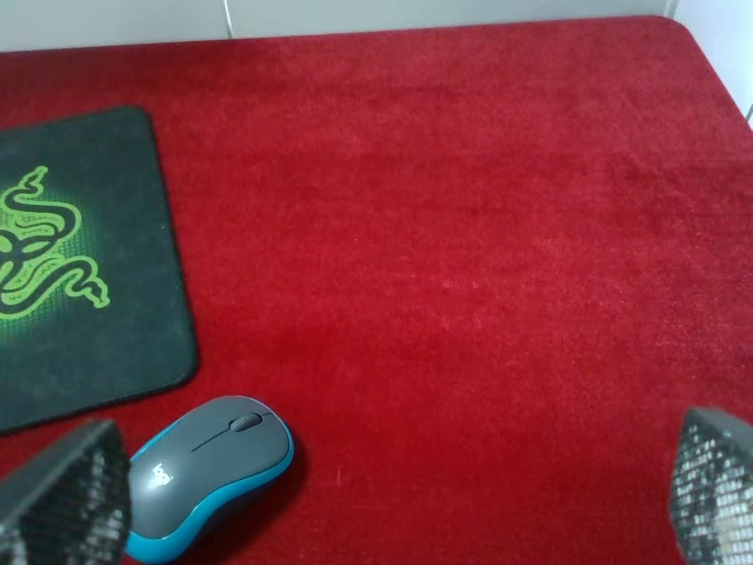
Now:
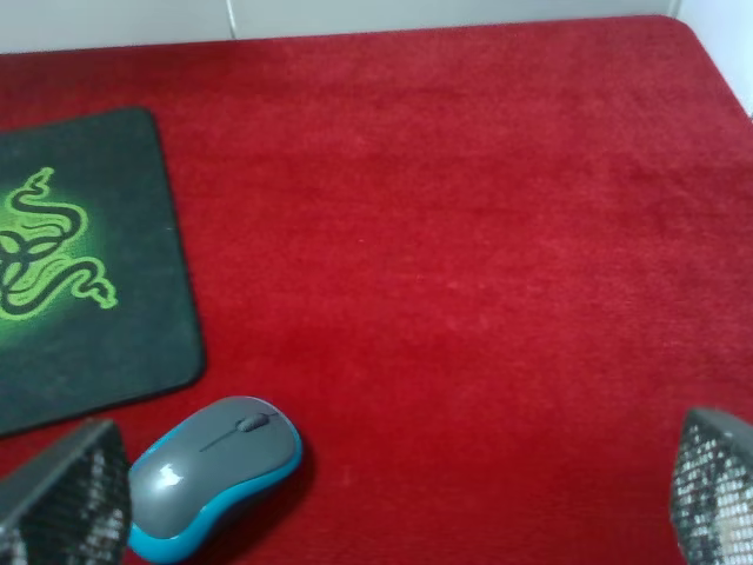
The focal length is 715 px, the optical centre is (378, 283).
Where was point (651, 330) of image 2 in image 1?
[644, 330]
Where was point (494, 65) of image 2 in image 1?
[490, 65]
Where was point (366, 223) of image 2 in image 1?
[361, 222]
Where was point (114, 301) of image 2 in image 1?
[107, 301]
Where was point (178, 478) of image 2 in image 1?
[169, 478]
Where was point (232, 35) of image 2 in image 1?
[228, 35]
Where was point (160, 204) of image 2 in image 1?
[155, 203]
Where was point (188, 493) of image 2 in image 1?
[179, 493]
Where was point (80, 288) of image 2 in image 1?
[73, 288]
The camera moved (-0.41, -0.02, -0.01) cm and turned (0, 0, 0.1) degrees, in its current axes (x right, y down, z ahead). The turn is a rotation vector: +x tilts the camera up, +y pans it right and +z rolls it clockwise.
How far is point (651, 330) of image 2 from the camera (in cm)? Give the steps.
Match in image 1: (644, 330)
Lens distortion: small
With the camera's turn undone = (644, 330) rotated by (0, 0, -0.1) degrees = (644, 330)
Disparity in x = 644 - 651 = -7 px, too small to triangulate
Depth by eye ≈ 43.2 cm
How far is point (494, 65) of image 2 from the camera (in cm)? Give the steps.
Match in image 1: (490, 65)
Lens distortion: small
With the camera's turn undone = (490, 65) rotated by (0, 0, -0.1) degrees = (490, 65)
Disparity in x = 490 - 494 = -4 px, too small to triangulate
Depth by eye ≈ 61.1 cm
